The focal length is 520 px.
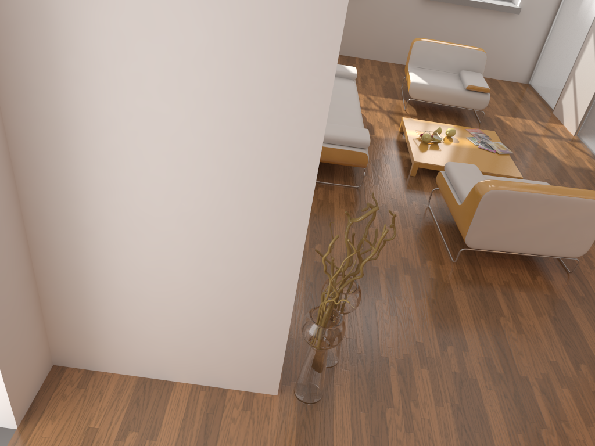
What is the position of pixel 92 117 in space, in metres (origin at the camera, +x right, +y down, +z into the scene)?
(-0.71, -0.37, 1.78)

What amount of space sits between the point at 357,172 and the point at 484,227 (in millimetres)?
1449

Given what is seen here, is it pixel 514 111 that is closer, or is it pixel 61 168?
pixel 61 168

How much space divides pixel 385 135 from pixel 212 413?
12.1ft

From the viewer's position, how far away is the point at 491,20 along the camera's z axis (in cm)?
710

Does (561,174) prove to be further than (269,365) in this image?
Yes

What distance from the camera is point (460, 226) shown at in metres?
3.61

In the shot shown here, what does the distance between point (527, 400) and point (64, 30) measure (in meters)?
2.76

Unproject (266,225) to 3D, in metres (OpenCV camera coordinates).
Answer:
(-0.12, 0.01, 2.00)

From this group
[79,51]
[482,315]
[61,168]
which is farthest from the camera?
[482,315]

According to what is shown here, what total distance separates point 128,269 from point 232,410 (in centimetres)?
87

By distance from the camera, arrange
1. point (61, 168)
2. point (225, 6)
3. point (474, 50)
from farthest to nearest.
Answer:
point (474, 50) → point (61, 168) → point (225, 6)

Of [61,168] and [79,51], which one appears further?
[61,168]

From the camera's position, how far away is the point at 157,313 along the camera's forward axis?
7.56ft

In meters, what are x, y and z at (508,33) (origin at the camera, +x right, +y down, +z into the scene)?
(2.94, -2.64, 7.19)

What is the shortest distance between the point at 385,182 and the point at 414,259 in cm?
107

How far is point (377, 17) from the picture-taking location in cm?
717

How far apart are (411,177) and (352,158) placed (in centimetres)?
74

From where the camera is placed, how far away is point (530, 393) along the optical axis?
2812 millimetres

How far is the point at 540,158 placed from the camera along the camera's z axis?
17.8 feet

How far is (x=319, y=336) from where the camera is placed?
7.41 ft

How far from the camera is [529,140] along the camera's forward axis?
5779mm

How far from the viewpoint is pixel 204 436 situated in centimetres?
235
